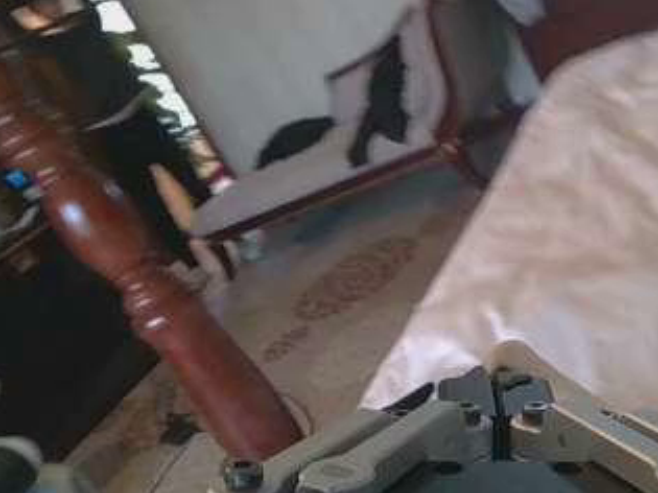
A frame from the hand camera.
Please give distance of the surface at (159,153) from the surface at (147,11). (Unit: m) -> 0.91
Checking: how far is the surface at (264,272) from my camera right now, in m? -> 4.16
Camera distance of the surface at (312,76), in m? -> 4.38
